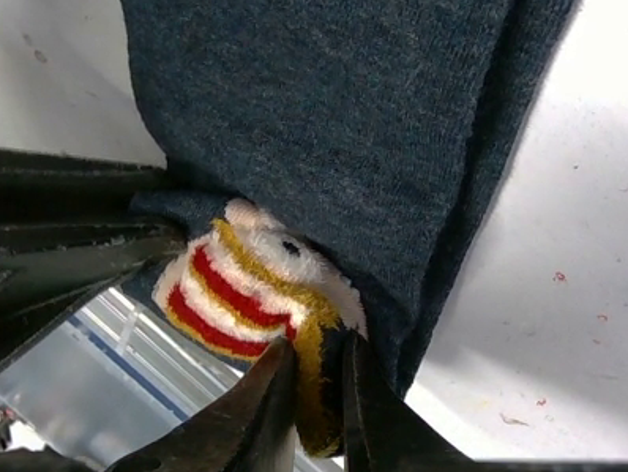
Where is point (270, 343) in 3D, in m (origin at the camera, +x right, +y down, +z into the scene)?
(-0.009, 0.024, 0.136)

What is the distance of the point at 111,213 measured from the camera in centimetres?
15.3

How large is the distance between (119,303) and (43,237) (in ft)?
0.45

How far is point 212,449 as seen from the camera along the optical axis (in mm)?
80

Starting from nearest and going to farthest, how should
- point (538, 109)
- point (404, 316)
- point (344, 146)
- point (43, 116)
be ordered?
point (538, 109), point (344, 146), point (404, 316), point (43, 116)

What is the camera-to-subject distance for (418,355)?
149mm

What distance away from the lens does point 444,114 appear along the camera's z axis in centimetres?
10.4

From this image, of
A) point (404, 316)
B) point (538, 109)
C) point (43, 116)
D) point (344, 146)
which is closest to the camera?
point (538, 109)

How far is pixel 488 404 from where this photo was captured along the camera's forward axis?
0.521 ft

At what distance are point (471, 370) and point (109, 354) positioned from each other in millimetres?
214

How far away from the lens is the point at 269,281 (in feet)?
0.46

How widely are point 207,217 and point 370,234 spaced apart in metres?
0.04

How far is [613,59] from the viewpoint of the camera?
3.39 inches

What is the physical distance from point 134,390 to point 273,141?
234 millimetres

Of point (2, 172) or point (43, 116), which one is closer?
point (2, 172)

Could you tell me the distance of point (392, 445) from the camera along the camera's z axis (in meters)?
0.08

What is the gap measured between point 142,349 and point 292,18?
21.3 cm

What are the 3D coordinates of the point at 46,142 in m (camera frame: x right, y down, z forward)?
(-0.089, -0.031, 0.212)

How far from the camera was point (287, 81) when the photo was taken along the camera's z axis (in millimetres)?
120

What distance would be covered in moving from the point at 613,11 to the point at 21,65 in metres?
0.16

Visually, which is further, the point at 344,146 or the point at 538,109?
the point at 344,146

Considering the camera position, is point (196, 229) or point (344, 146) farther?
point (196, 229)

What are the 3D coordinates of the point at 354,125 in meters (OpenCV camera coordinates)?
(0.008, -0.020, 0.117)
